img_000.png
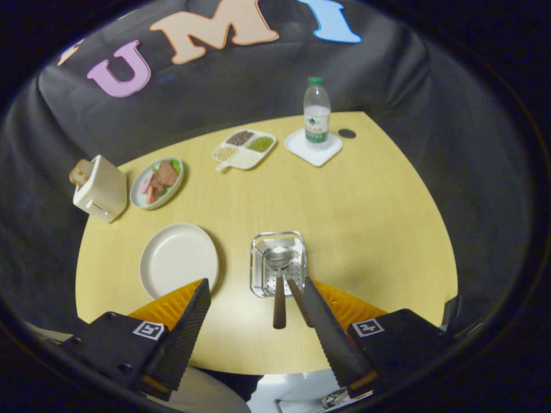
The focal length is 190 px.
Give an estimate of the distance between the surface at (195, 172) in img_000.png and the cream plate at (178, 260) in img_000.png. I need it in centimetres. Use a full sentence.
Measured in 3D, the distance from the surface at (195, 172) in img_000.png to the cream plate at (178, 260) in img_000.png is 29.5 centimeters.
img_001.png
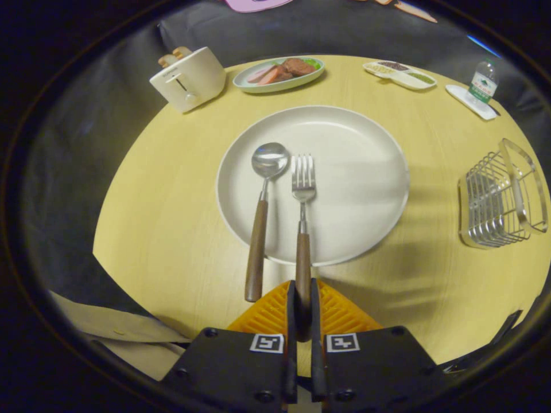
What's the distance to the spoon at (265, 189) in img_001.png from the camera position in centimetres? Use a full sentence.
The estimated depth of the spoon at (265, 189) in img_001.png from the camera is 20.1 centimeters.
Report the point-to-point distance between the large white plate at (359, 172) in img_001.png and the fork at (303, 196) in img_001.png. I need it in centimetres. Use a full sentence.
The actual distance between the large white plate at (359, 172) in img_001.png and the fork at (303, 196) in img_001.png is close to 7.2 centimeters.
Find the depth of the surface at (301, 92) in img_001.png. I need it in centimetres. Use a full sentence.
The camera is separated from the surface at (301, 92) in img_001.png by 28.8 centimeters.
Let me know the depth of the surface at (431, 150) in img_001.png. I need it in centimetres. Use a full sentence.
The estimated depth of the surface at (431, 150) in img_001.png from the camera is 18.0 centimeters.
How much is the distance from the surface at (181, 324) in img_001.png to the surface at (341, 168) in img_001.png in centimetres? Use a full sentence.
distance from the surface at (181, 324) in img_001.png to the surface at (341, 168) in img_001.png is roughly 34.5 centimeters
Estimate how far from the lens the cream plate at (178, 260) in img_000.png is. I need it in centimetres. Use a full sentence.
As far as I can tell, the cream plate at (178, 260) in img_000.png is 34.4 centimeters from the camera.
